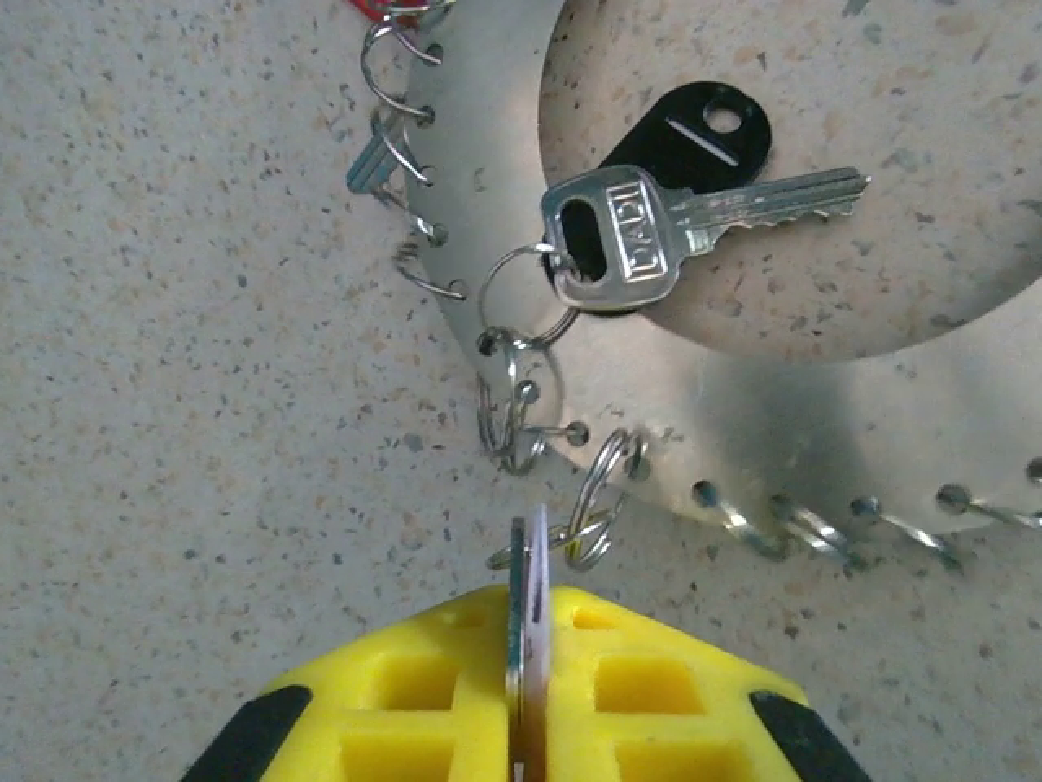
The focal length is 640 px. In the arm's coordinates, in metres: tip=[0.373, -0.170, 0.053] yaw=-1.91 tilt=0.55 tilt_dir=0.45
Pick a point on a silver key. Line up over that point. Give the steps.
Silver key: at (653, 227)
Where the gripper would land: (608, 542)
Gap right in the image ≈ 0.009 m
Gap up in the image ≈ 0.062 m
Image right, in the arm's axes = (cos(yaw), sin(yaw)) = (cos(-1.91), sin(-1.91)) = (-0.333, -0.943)
Image up, in the arm's axes = (-sin(yaw), cos(yaw)) = (0.943, -0.333)
Move = gap right × image right + gap up × image up = 0.009 × (-0.333, -0.943) + 0.062 × (0.943, -0.333) = (0.055, -0.029) m
New position = tip + move = (0.373, -0.170) + (0.055, -0.029) = (0.428, -0.199) m
Distance to move = √(0.055² + (-0.029)²) = 0.062 m
Already lined up (within 0.02 m)? 0.062 ≥ 0.02, so no
